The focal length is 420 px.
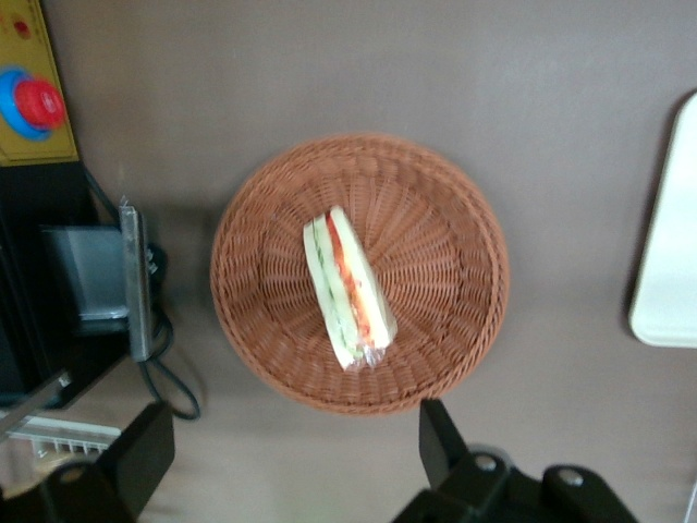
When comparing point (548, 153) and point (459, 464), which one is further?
point (548, 153)

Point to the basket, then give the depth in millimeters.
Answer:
(261,208), 417 millimeters

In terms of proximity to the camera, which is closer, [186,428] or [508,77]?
[508,77]

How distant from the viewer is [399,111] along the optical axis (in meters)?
0.42

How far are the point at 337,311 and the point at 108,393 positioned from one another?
1.198 feet

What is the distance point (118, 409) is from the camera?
0.55 metres

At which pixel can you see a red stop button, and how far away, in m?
[33,104], 0.361 m

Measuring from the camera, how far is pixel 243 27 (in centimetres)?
40.3

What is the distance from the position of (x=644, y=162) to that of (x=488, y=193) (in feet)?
0.50

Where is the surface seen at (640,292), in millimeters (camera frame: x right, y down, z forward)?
(308, 27, 447)

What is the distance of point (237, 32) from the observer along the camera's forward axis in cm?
40.5

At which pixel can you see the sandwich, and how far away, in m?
(349, 290), 0.376 m

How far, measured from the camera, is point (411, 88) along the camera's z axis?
40.9 centimetres

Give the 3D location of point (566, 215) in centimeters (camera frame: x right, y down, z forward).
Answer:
(22.3, -5.4, 43.5)

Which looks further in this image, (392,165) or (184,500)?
(184,500)

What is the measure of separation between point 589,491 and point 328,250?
322 millimetres

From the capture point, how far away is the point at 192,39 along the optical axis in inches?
16.11

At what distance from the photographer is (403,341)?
1.555 feet

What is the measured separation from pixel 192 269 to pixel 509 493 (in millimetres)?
444

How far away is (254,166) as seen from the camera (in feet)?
1.45
